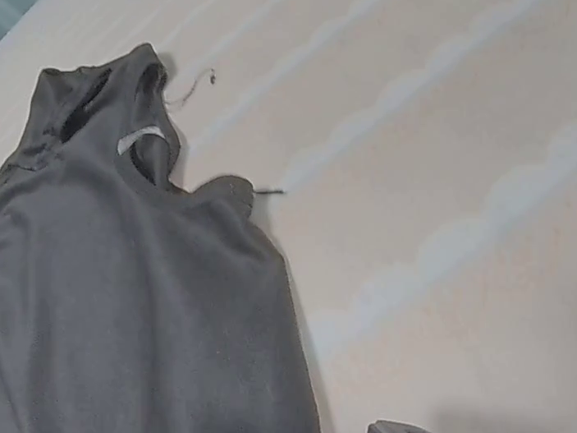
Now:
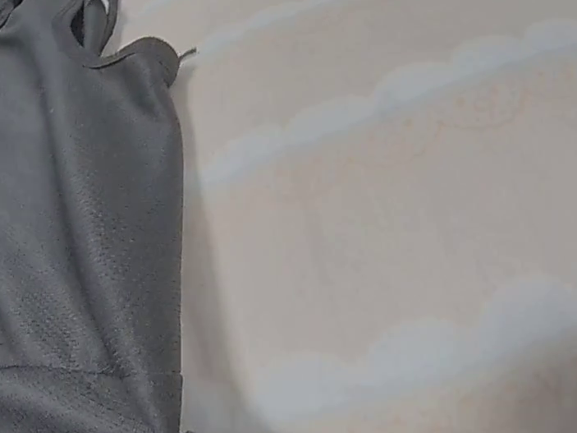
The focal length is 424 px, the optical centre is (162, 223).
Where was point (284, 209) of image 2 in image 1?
[442, 349]
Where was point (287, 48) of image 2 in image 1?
[385, 169]
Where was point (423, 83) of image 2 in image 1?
[528, 188]
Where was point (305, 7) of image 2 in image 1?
[383, 116]
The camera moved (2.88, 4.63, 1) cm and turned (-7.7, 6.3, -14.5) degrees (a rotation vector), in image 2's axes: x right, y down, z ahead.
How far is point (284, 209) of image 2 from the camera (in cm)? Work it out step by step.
In image 1: (442, 349)
Lens distortion: too large to triangulate
Depth ≈ 12.0 cm
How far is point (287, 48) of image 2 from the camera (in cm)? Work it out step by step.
In image 1: (385, 169)
Lens distortion: too large to triangulate
Depth ≈ 15.7 cm
